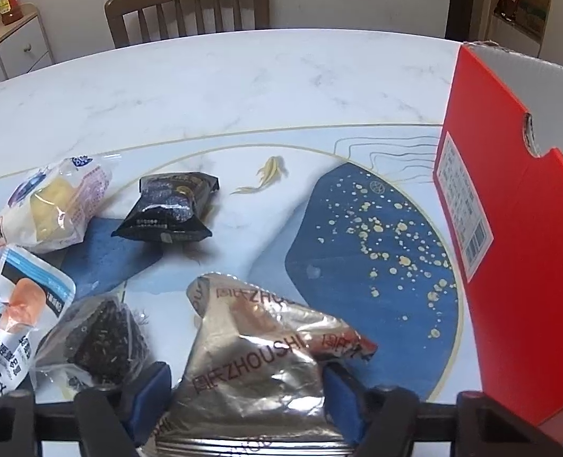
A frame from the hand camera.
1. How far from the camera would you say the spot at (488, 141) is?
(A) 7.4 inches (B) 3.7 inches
(A)
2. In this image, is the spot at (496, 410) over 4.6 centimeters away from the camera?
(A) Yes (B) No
(A)
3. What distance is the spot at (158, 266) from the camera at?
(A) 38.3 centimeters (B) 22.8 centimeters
(B)
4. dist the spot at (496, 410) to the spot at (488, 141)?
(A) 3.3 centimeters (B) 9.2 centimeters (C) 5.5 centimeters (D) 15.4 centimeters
(D)
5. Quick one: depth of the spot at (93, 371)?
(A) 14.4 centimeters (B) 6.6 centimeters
(A)
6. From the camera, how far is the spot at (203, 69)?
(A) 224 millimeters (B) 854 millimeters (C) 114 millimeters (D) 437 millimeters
(D)
